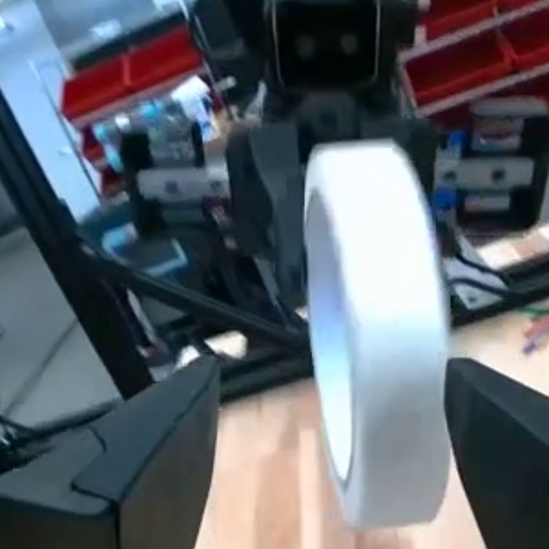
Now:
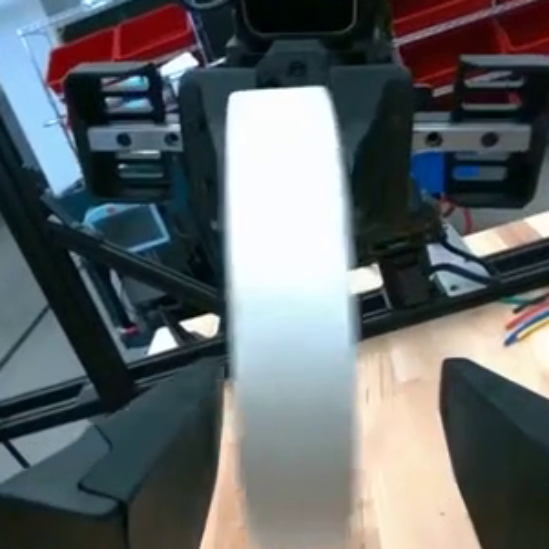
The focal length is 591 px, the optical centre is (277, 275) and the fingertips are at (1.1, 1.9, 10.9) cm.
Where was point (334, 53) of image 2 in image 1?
[361, 105]
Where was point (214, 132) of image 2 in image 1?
[267, 181]
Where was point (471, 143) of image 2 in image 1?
[482, 178]
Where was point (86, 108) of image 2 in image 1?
[136, 157]
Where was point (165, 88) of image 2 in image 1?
[202, 134]
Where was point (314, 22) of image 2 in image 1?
[339, 76]
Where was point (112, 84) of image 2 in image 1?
[155, 133]
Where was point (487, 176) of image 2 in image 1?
[496, 203]
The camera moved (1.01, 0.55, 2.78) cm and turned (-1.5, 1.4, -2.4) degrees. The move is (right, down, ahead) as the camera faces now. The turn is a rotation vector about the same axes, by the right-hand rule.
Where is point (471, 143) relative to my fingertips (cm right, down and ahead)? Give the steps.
Match in image 1: (482, 178)
Lens distortion: small
Corrected for the turn = (482, 178) rotated by (1.5, -1.4, 2.4) degrees = (471, 171)
Disparity in y = 171 - 143 = 28 px
Pixels from centre = 171 - 275 = -104 px
Depth = (focal length * move down - pixels from centre * move ahead) / disparity = (591 * 0.55 - (-104) * 2.78) / 28 = (325.05 - (-289.12)) / 28 = 614.17 / 28 = 21.9 cm
Right of the camera = (x - centre x) * depth / focal length = (471 - 277) * 21.9 / 591 = 7.2 cm
Down from the camera = (y - centre y) * depth / focal length = (143 - 275) * 21.9 / 591 = -4.9 cm
Offset = (right, down, depth) - fingertips = (7.2, -4.9, 21.9) - (1.1, 1.9, 10.9) = (6.1, -6.8, 11.0) cm
If I closed now, would that point be between the fingertips? no
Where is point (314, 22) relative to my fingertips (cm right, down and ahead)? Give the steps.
Match in image 1: (339, 76)
Lens distortion: small
Corrected for the turn = (339, 76) rotated by (1.5, -1.4, 2.4) degrees = (334, 62)
Disparity in y = 62 - 22 = 40 px
Pixels from centre = 62 - 275 = -213 px
Depth = (focal length * move down - pixels from centre * move ahead) / disparity = (591 * 0.55 - (-213) * 2.78) / 40 = (325.05 - (-592.14)) / 40 = 917.19 / 40 = 22.9 cm
Right of the camera = (x - centre x) * depth / focal length = (314 - 277) * 22.9 / 591 = 1.4 cm
Down from the camera = (y - centre y) * depth / focal length = (22 - 275) * 22.9 / 591 = -9.8 cm
Offset = (right, down, depth) - fingertips = (1.4, -9.8, 22.9) - (1.1, 1.9, 10.9) = (0.3, -11.7, 12.0) cm
If I closed now, would that point be between the fingertips? no
